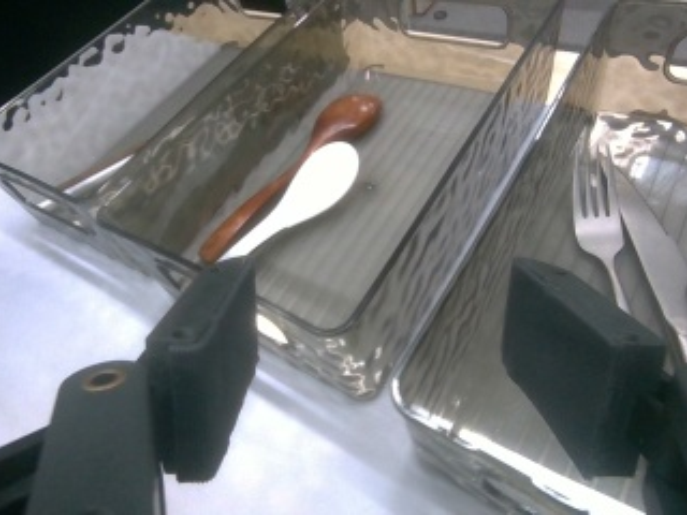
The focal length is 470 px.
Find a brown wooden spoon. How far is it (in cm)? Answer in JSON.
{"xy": [346, 119], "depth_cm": 33.9}
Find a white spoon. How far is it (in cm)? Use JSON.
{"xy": [325, 177], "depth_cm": 30.0}
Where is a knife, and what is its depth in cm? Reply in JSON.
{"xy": [666, 269], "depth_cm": 23.0}
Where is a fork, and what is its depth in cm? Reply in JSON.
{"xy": [595, 226], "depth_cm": 25.4}
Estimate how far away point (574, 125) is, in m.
0.267
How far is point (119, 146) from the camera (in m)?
0.408
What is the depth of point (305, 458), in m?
0.220
